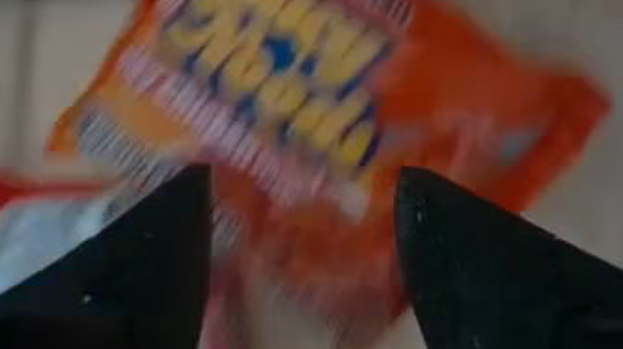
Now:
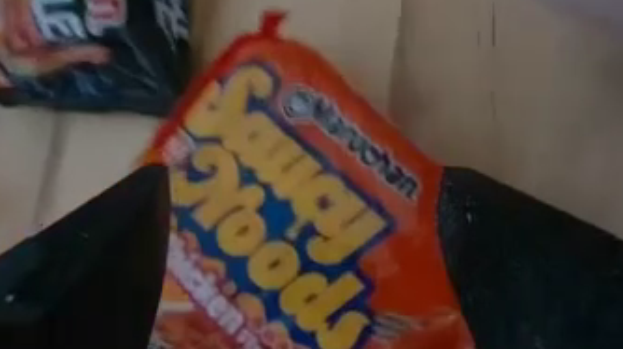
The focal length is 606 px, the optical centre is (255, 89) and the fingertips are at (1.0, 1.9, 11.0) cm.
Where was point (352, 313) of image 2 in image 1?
[360, 126]
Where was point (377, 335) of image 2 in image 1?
[384, 143]
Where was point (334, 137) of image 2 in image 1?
out of view
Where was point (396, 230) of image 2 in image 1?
[393, 48]
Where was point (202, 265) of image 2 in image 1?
[214, 100]
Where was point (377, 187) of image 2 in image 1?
[372, 12]
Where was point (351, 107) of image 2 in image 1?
out of view
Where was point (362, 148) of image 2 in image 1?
out of view
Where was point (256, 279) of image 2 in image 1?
[267, 106]
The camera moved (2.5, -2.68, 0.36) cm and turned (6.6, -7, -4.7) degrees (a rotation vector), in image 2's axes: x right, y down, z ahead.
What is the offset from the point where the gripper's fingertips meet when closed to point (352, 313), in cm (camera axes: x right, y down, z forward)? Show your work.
Match in image 1: (360, 126)
Lens distortion: small
With the camera's turn undone = (360, 126) rotated by (-6.6, 7, 4.7) degrees = (434, 211)
Parallax in y = 211 - 313 = -102 px
Pixels from centre = 211 - 89 = 122 px
Depth = (focal length * move down - pixels from centre * move ahead) / parallax = (606 * (-2.68) - 122 * 0.36) / (-102) = (-1624.08 - 43.92) / (-102) = -1668 / (-102) = 16.4 cm
Right of the camera = (x - centre x) * depth / focal length = (352 - 255) * 16.4 / 606 = 2.6 cm
Down from the camera = (y - centre y) * depth / focal length = (313 - 89) * 16.4 / 606 = 6.1 cm
From the fingertips = (right, down, depth) - fingertips = (2.6, 6.1, 16.4) - (1.0, 1.9, 11.0) = (1.6, 4.2, 5.4) cm
Would the fingertips close on that exact spot? no
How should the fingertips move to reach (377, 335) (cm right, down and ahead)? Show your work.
Match in image 1: (384, 143)
Lens distortion: small
With the camera's turn undone = (384, 143) rotated by (-6.6, 7, 4.7) degrees = (459, 232)
Parallax in y = 232 - 335 = -103 px
Pixels from centre = 232 - 89 = 143 px
Depth = (focal length * move down - pixels from centre * move ahead) / parallax = (606 * (-2.68) - 143 * 0.36) / (-103) = (-1624.08 - 51.48) / (-103) = -1675.56 / (-103) = 16.3 cm
Right of the camera = (x - centre x) * depth / focal length = (377 - 255) * 16.3 / 606 = 3.3 cm
Down from the camera = (y - centre y) * depth / focal length = (335 - 89) * 16.3 / 606 = 6.6 cm
From the fingertips = (right, down, depth) - fingertips = (3.3, 6.6, 16.3) - (1.0, 1.9, 11.0) = (2.3, 4.7, 5.3) cm
Would the fingertips close on that exact spot? no
